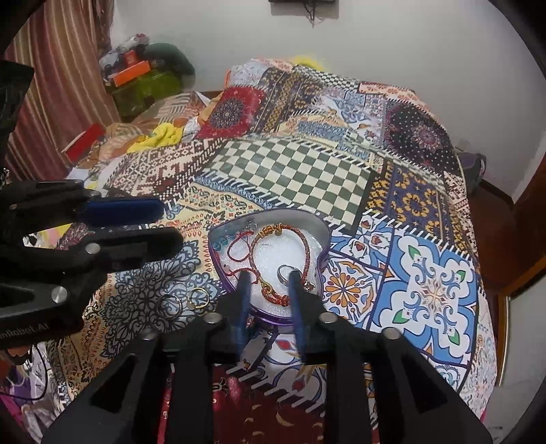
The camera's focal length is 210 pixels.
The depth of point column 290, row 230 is 17.4 cm.
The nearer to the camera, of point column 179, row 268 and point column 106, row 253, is point column 106, row 253.
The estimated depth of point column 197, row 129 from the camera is 59.5 cm.
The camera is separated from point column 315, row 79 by 58.3 cm.
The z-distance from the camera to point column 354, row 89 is 56.3 cm.
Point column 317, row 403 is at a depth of 9.7 cm.
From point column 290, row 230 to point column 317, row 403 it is 13.6 cm.
